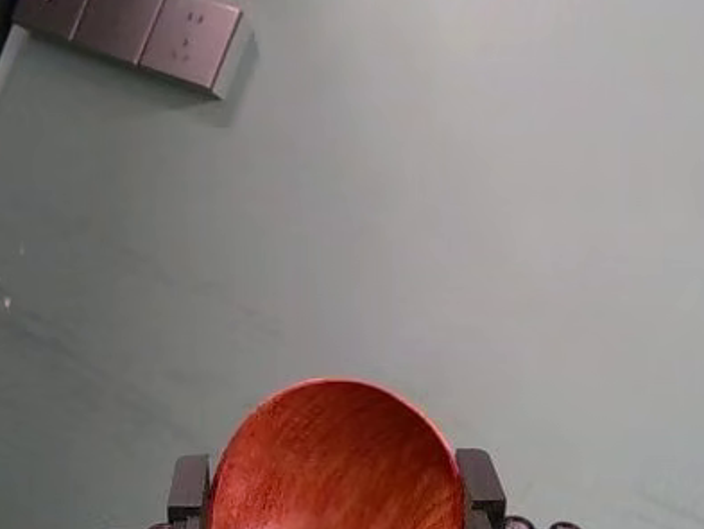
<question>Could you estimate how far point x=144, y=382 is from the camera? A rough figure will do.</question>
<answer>71 cm.</answer>
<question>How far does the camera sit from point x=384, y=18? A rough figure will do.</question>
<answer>I'd say 69 cm.</answer>
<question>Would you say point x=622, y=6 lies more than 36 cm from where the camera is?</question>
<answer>yes</answer>
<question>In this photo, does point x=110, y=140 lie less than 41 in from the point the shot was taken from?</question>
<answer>yes</answer>
